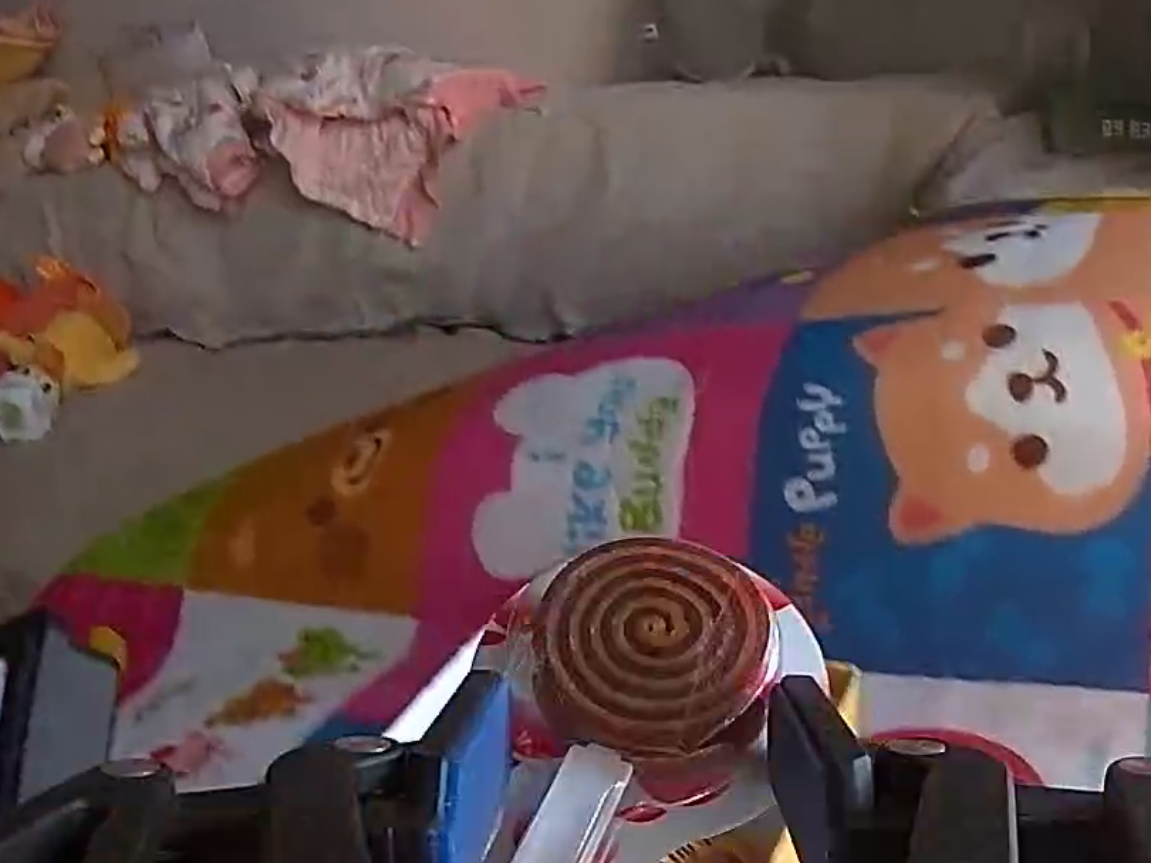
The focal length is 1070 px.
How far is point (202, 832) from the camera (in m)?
0.084
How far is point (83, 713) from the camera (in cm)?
25.2
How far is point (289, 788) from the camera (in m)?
0.085
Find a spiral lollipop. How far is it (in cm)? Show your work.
Pixel: (648, 631)
Opposite edges: (535, 649), (769, 649)
Span in pixels = 769 - 535 = 234 px
Physical span: about 3.1 cm
Depth = focal length * physical span / span in pixels = 1070 * 3.1 / 234 = 14.2 cm
